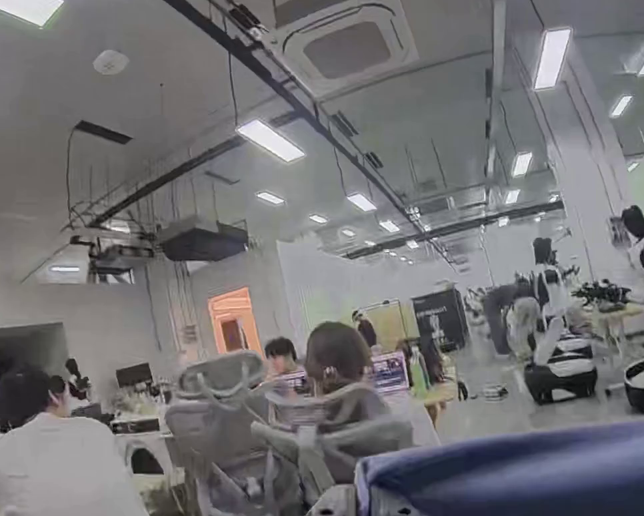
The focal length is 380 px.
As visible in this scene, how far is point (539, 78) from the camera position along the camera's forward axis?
3.683m

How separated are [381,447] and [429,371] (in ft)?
3.020

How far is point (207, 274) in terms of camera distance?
301.39 inches

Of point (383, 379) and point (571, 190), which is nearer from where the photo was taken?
point (383, 379)

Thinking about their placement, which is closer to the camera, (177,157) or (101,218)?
(101,218)

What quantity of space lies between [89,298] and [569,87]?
29.816 feet

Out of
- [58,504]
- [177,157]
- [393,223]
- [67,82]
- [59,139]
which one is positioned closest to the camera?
[58,504]

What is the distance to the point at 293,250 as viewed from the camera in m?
7.305

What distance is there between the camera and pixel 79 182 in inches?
257.29

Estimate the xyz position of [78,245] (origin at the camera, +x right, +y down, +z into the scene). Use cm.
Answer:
(-484.7, -44.7, 668.3)

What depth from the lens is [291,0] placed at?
257.3 cm

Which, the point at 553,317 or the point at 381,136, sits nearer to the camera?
the point at 553,317

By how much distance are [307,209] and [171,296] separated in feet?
10.899

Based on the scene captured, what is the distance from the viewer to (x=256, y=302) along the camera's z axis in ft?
23.230

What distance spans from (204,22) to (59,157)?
4996mm

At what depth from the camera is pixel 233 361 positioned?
54.77 inches

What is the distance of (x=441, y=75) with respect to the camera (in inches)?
229.07

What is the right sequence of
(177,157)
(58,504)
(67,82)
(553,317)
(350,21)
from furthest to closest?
1. (177,157)
2. (67,82)
3. (553,317)
4. (350,21)
5. (58,504)

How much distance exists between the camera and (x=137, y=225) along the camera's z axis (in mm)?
7029

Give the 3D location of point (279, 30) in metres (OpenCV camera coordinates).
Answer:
(-0.334, -1.675, 2.504)

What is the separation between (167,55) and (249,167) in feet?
9.873

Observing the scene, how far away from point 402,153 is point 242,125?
4.590 metres

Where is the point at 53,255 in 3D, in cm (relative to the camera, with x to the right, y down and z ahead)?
(-519.8, -27.2, 629.0)
